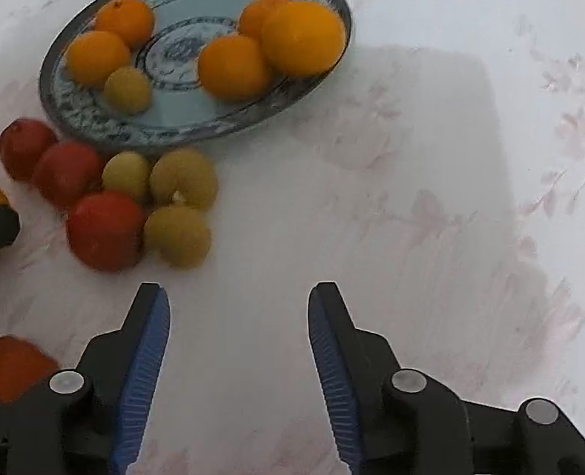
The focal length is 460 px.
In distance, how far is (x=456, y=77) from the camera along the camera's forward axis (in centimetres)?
21.6

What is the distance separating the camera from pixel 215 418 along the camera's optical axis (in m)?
0.15

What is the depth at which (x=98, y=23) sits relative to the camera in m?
0.22

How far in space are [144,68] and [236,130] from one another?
0.301ft

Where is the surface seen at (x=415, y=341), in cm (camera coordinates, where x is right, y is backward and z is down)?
(4.3, -15.5, 3.7)

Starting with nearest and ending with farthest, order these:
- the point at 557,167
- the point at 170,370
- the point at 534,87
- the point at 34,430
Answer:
the point at 34,430, the point at 170,370, the point at 557,167, the point at 534,87

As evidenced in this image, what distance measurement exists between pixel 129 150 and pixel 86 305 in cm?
6.8

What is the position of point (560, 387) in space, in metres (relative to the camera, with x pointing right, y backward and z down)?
(0.097, -0.139, 0.056)

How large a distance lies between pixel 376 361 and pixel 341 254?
0.09m

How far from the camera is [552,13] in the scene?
0.783ft

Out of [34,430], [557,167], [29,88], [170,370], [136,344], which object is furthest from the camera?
[29,88]

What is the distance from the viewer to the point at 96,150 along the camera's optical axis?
185 millimetres

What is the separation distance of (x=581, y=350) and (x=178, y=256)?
0.15 metres

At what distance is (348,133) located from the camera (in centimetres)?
20.3

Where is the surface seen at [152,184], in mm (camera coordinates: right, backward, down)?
(-55, -174, -20)

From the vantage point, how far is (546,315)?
15.3cm

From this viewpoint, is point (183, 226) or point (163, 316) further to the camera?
point (183, 226)

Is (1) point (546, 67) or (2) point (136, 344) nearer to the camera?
(2) point (136, 344)

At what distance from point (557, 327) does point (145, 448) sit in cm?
15.3

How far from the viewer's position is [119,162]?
176mm

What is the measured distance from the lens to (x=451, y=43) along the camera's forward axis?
9.03 inches

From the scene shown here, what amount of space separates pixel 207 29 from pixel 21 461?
24.8 centimetres

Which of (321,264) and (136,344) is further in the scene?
(321,264)
